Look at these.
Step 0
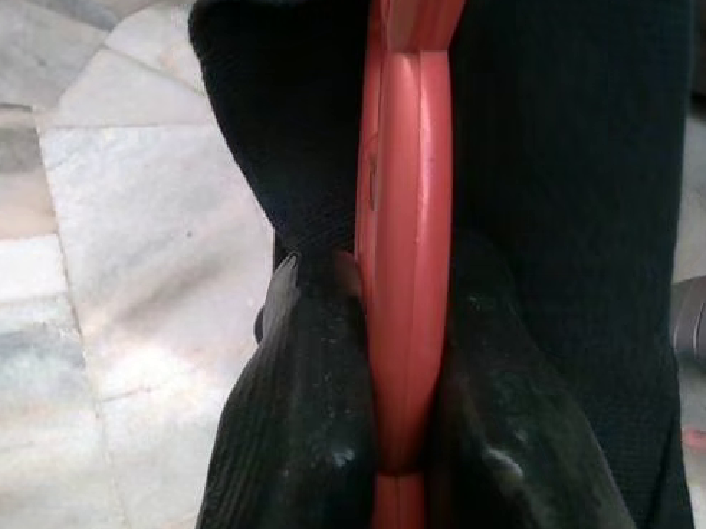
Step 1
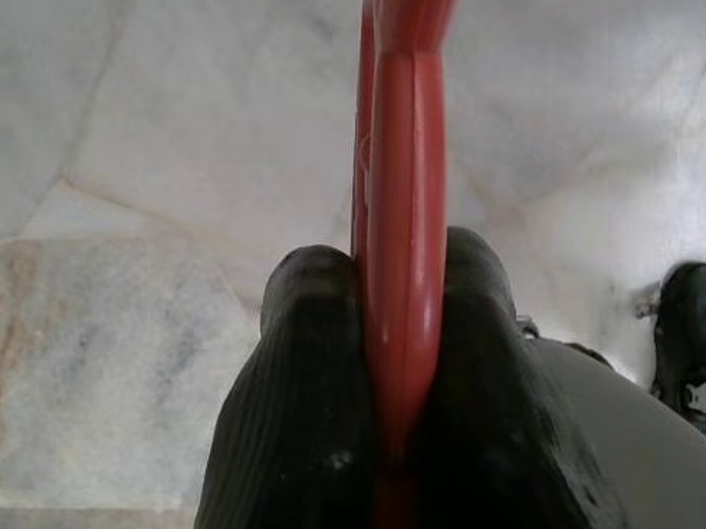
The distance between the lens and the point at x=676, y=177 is 62.4cm.
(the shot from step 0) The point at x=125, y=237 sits 94.8cm from the camera.
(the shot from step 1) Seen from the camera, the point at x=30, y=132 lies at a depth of 65.3cm.
